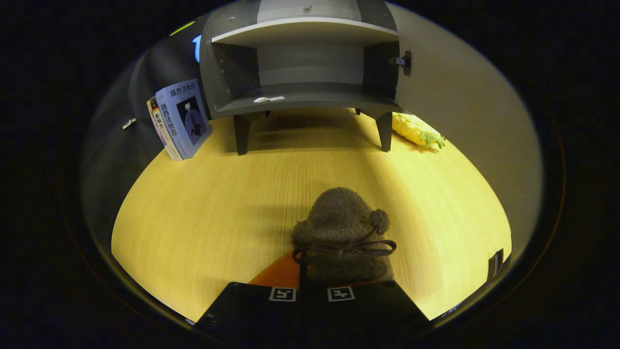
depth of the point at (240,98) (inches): 11.8
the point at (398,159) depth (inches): 12.3
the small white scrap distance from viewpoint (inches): 9.9
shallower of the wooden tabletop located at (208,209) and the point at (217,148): wooden tabletop located at (208,209)
